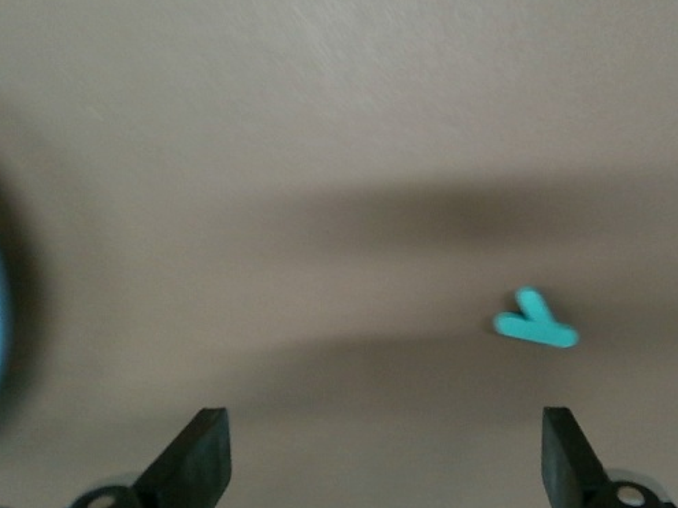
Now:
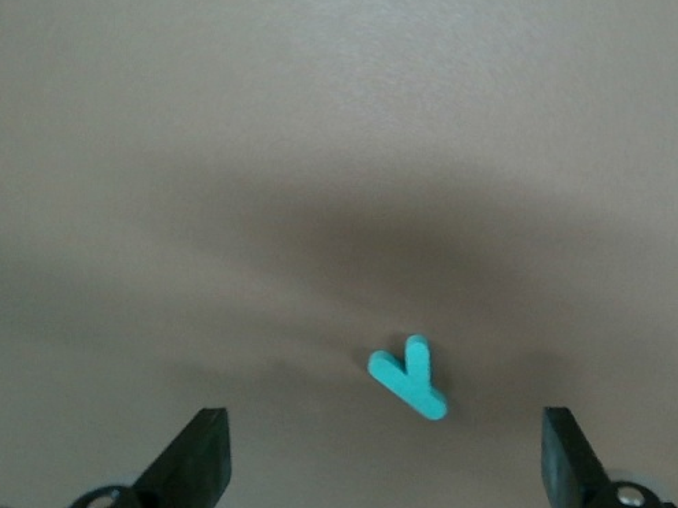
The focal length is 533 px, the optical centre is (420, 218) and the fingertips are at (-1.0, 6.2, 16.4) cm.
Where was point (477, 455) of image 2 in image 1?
[621, 360]
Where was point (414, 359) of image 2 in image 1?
[531, 306]
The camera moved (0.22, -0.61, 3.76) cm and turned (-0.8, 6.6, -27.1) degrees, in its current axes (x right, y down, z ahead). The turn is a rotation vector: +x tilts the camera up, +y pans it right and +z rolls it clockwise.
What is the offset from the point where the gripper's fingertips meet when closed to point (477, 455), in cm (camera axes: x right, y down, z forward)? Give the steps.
Same point in image 1: (621, 360)
Lens distortion: small
Corrected for the turn = (621, 360) rotated by (0.8, -6.6, 27.1) degrees = (474, 408)
Shift in y = 408 - 455 = -47 px
Pixels from centre = 408 - 218 = 190 px
Depth = (focal length * move down - pixels from centre * move ahead) / shift = (533 * (-0.61) - 190 * 3.76) / (-47) = (-325.13 - 714.4) / (-47) = -1039.53 / (-47) = 22.1 cm
Right of the camera = (x - centre x) * depth / focal length = (477 - 420) * 22.1 / 533 = 2.4 cm
Down from the camera = (y - centre y) * depth / focal length = (455 - 218) * 22.1 / 533 = 9.8 cm
From the fingertips = (right, down, depth) - fingertips = (2.4, 9.8, 22.1) - (-1.0, 6.2, 16.4) = (3.4, 3.6, 5.7) cm
Is that point where the fingertips would close? no
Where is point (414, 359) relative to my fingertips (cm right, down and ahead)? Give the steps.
Same point in image 1: (531, 306)
Lens distortion: small
Corrected for the turn = (531, 306) rotated by (0.8, -6.6, 27.1) degrees = (421, 324)
Shift in y = 324 - 359 = -35 px
Pixels from centre = 324 - 218 = 106 px
Depth = (focal length * move down - pixels from centre * move ahead) / shift = (533 * (-0.61) - 106 * 3.76) / (-35) = (-325.13 - 398.56) / (-35) = -723.69 / (-35) = 20.7 cm
Right of the camera = (x - centre x) * depth / focal length = (414 - 420) * 20.7 / 533 = -0.2 cm
Down from the camera = (y - centre y) * depth / focal length = (359 - 218) * 20.7 / 533 = 5.5 cm
From the fingertips = (right, down, depth) - fingertips = (-0.2, 5.5, 20.7) - (-1.0, 6.2, 16.4) = (0.8, -0.7, 4.3) cm
Is that point where the fingertips would close? no
